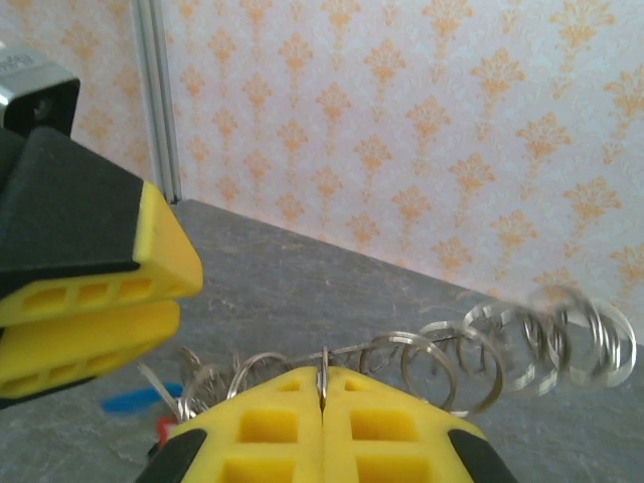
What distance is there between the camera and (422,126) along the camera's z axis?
533 mm

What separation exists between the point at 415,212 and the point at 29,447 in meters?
0.504

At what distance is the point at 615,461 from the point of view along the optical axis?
34.3cm

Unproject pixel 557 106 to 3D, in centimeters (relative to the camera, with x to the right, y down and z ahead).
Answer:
(26.7, -15.2, 44.9)

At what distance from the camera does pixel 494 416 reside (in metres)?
0.377

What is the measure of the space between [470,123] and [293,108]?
0.887 feet

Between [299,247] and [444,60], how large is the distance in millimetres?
341

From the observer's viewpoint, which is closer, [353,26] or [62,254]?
[62,254]

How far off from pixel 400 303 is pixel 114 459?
0.356 m

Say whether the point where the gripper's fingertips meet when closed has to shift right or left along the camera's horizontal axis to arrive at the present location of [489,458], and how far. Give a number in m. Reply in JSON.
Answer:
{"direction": "right", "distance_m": 0.023}

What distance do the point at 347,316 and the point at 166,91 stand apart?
54.5 centimetres

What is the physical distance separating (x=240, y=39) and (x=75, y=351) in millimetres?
603

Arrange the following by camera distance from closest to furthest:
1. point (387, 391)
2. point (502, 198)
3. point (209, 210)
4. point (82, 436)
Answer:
point (387, 391), point (82, 436), point (502, 198), point (209, 210)

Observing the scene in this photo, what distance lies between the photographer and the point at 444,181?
54.5cm

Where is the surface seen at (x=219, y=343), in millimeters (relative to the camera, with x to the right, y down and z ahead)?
(-119, 118, 440)

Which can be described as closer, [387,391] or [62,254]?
[387,391]

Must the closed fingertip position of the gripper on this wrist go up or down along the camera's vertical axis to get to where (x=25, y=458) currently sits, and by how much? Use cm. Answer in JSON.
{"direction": "down", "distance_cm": 14.2}

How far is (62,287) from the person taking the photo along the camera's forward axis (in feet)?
0.339

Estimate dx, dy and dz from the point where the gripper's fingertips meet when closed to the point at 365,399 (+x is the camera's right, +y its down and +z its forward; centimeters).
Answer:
(0.7, -0.5, -2.0)

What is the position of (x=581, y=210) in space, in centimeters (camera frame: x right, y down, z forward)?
(31.2, -3.3, 47.6)

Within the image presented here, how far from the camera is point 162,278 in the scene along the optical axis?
12.2cm

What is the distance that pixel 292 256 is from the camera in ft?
2.023

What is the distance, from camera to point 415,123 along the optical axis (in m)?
0.536

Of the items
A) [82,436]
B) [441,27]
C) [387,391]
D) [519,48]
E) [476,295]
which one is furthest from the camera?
[476,295]

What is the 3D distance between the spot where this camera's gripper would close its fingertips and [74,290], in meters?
0.072

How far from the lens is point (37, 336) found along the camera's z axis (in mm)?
126
